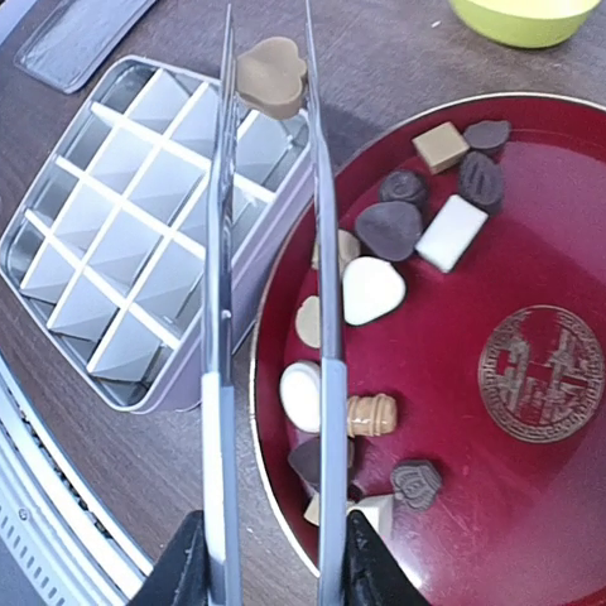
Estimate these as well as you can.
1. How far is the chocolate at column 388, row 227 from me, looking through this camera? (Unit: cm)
21.1 centimeters from the camera.
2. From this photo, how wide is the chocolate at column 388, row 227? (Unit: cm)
Best guess: 3.5 centimeters.
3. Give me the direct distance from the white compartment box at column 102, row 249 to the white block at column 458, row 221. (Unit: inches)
My estimate is 7.9 inches.
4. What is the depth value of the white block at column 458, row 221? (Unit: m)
Close to 0.200 meters.
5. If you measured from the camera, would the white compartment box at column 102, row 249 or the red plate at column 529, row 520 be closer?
The red plate is the nearer one.
